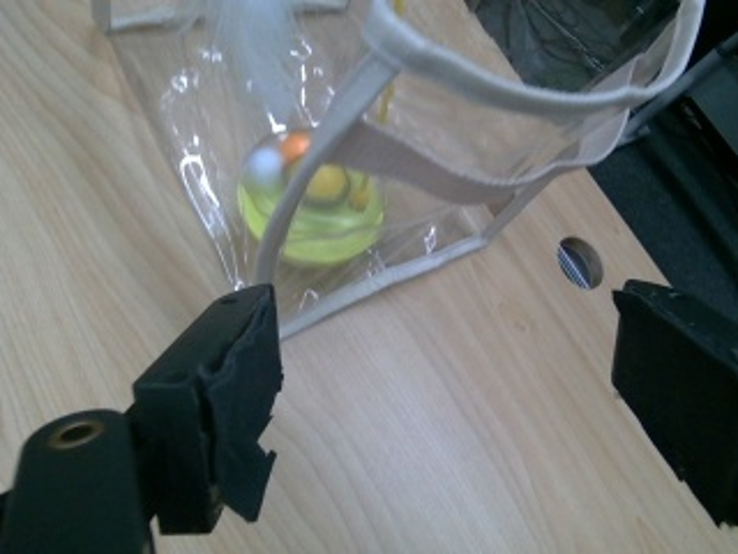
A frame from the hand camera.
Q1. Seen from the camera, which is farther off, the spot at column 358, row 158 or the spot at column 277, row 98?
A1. the spot at column 277, row 98

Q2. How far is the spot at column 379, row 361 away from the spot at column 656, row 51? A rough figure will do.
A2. 0.22 m

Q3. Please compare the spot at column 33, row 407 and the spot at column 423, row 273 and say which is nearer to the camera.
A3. the spot at column 33, row 407

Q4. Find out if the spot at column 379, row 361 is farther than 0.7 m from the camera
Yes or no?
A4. no

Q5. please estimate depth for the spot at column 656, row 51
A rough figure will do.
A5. 0.20 m

